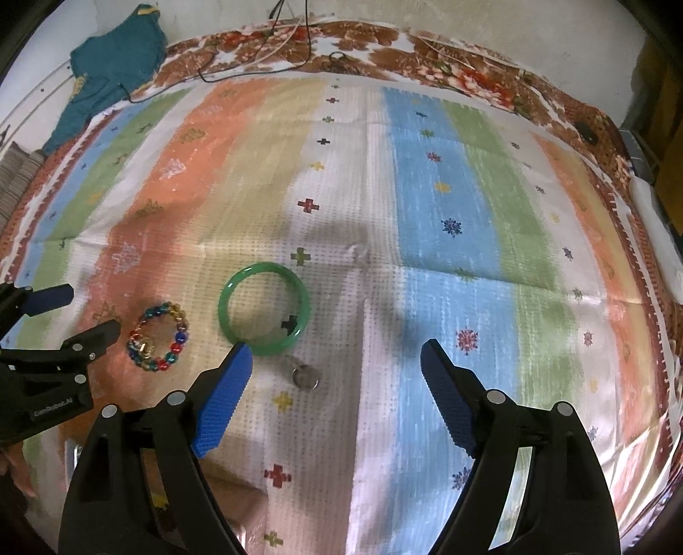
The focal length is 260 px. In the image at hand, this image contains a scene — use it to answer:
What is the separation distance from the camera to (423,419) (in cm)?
16.5

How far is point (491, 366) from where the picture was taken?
18.5cm

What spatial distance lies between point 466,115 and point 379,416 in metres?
0.490

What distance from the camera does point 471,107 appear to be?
39.6 cm

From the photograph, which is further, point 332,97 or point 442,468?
point 332,97

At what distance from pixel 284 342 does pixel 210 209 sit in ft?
0.510

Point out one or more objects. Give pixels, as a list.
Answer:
- green bangle (264, 308)
- small silver ring (305, 376)

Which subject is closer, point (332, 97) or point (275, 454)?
point (275, 454)

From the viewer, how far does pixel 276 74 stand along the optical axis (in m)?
0.391

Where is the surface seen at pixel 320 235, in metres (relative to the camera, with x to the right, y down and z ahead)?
(-0.017, -0.038, 0.223)

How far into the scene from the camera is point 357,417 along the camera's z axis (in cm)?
16.3

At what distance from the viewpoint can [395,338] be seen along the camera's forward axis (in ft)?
0.622

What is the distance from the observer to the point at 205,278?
20.4 cm

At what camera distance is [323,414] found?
16.3 centimetres

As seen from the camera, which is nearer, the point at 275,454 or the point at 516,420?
the point at 516,420

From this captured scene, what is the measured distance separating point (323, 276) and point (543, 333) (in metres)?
0.222

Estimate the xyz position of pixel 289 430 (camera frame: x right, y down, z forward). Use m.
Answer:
(-0.035, 0.104, 0.158)

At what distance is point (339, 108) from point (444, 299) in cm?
31.1
